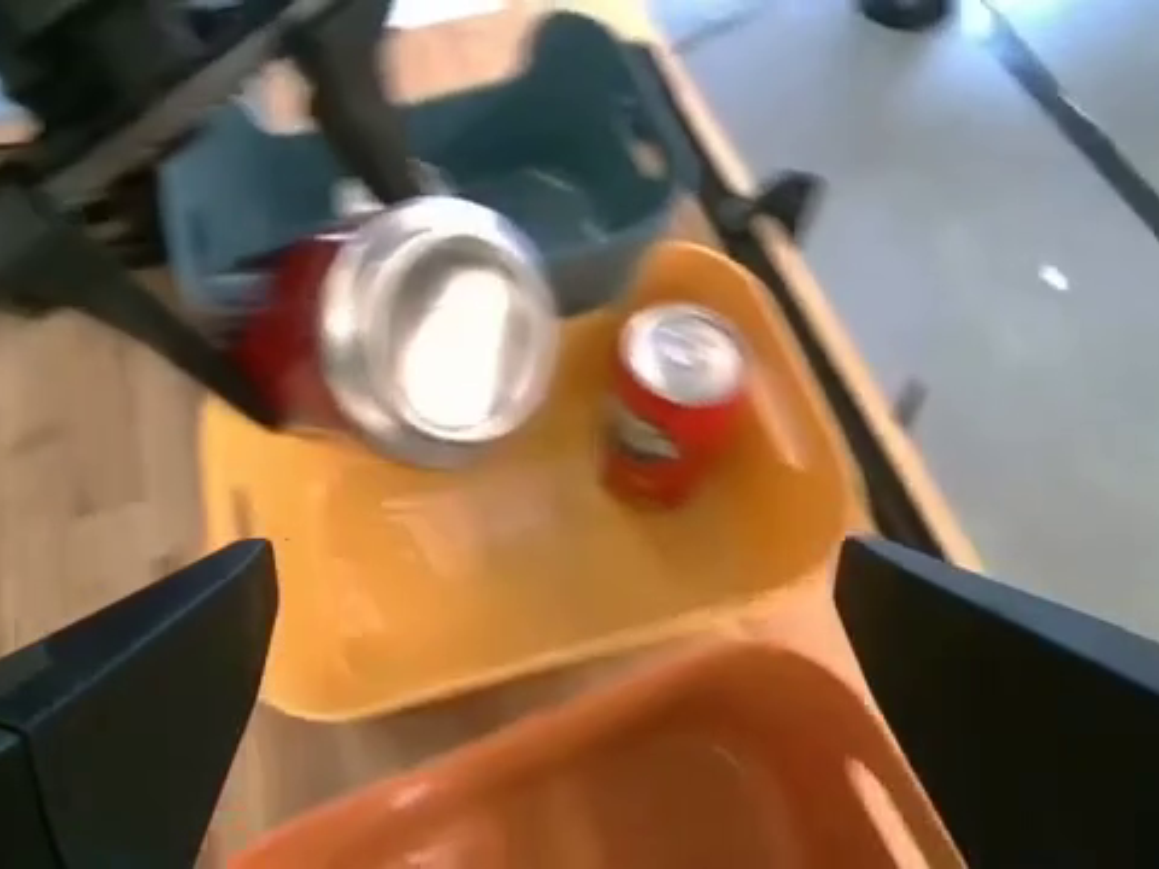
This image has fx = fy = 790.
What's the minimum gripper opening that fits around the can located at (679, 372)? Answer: 0.058 m
